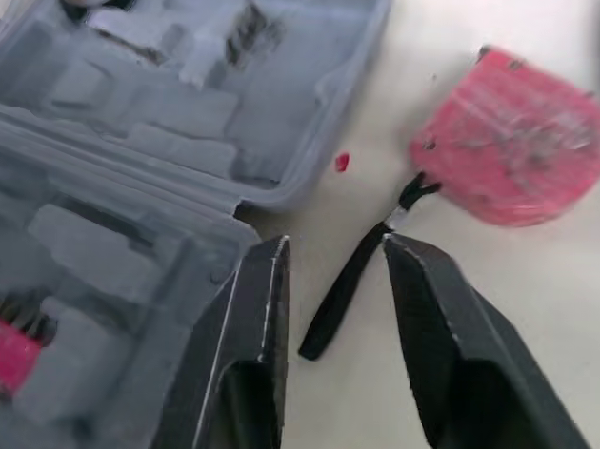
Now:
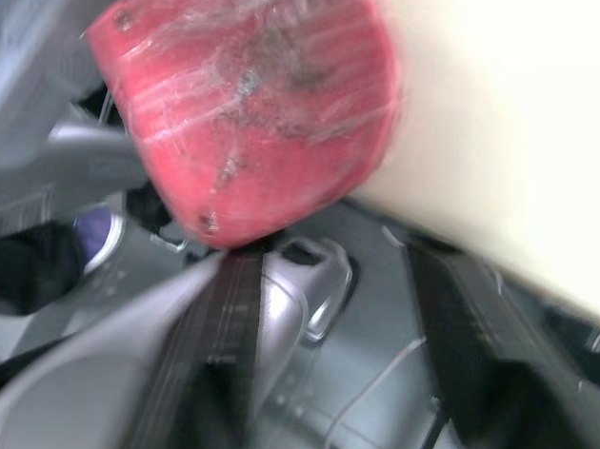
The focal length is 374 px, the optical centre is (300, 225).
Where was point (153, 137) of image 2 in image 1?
moved
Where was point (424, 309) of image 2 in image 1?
on the gripper
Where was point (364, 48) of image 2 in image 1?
out of view
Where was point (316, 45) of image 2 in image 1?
out of view
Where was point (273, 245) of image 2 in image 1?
on the gripper
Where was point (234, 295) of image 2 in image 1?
moved
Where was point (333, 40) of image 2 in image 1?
out of view
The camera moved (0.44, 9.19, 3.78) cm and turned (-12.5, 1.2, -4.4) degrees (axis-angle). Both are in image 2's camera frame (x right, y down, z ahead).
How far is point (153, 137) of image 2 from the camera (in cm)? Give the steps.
Match in image 1: it moved, so can't triangulate
Depth by eye ≈ 7.7 cm
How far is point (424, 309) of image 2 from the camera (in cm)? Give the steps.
Match in image 1: it moves with the camera, so can't triangulate
Depth by eye ≈ 7.4 cm
